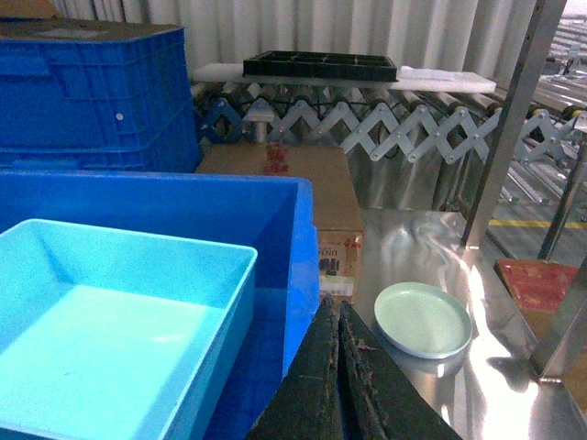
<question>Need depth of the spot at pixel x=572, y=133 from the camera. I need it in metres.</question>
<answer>It's roughly 1.018 metres from the lens.</answer>
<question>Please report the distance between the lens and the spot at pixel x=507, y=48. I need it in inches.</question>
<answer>About 56.0 inches from the camera.</answer>
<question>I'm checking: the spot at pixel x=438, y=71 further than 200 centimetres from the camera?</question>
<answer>No.</answer>
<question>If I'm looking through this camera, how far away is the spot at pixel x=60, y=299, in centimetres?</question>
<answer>About 49.6 centimetres from the camera.</answer>
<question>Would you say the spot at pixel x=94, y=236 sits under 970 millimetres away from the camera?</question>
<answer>Yes.</answer>
